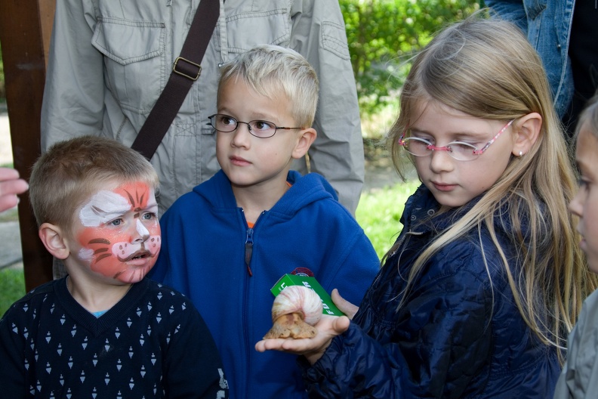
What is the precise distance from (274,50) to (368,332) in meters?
1.28

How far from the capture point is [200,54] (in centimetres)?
301

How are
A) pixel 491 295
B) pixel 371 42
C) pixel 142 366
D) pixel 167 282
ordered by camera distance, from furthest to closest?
pixel 371 42 > pixel 167 282 > pixel 142 366 > pixel 491 295

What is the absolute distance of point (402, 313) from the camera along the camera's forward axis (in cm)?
198

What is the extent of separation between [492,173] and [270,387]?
1198 millimetres

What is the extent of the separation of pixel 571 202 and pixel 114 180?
1.54 metres

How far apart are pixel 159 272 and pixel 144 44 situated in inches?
41.1

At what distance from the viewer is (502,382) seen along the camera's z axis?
1.93 m

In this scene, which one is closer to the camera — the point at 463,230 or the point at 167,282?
the point at 463,230

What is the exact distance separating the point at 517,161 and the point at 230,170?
3.68 feet

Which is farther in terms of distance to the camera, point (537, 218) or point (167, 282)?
point (167, 282)

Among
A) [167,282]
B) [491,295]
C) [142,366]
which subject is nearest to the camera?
[491,295]

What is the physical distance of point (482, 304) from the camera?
186 cm

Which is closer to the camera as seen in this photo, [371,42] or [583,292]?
[583,292]

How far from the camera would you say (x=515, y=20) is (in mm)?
3502

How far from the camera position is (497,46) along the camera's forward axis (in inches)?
83.6

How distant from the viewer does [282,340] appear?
1.86 meters

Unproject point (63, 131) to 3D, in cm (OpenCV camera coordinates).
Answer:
(-112, -32, 314)

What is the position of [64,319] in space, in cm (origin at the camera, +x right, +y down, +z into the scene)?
(-83, 42, 233)

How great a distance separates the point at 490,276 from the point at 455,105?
53cm

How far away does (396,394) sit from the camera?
188cm

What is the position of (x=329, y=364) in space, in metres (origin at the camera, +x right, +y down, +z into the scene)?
(0.09, 0.47, 1.90)

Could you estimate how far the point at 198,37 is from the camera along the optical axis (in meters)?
3.00
